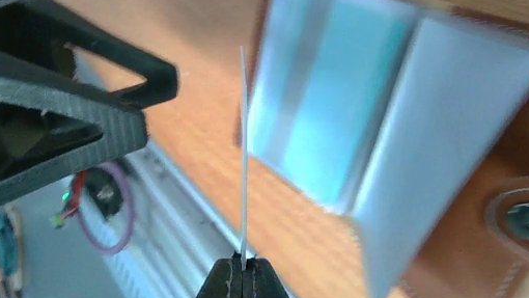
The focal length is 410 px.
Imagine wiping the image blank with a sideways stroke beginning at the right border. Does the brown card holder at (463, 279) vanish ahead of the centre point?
yes
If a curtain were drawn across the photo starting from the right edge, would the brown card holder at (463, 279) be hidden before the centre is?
yes
